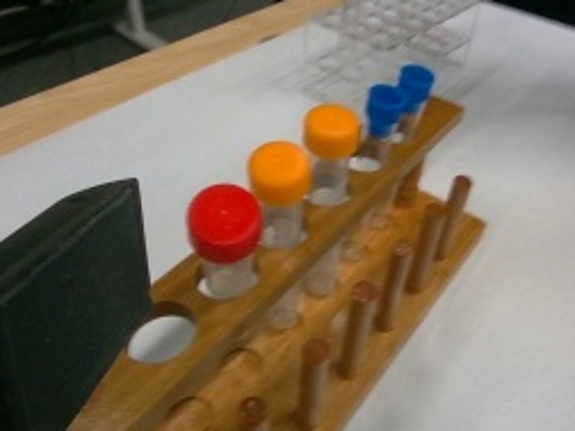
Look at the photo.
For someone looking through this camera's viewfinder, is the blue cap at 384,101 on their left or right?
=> Right.
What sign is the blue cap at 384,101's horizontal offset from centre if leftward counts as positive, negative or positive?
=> Negative.
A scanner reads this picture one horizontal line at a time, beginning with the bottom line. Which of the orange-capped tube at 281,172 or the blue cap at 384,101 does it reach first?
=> The orange-capped tube.
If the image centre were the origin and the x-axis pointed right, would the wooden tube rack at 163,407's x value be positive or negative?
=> Negative.
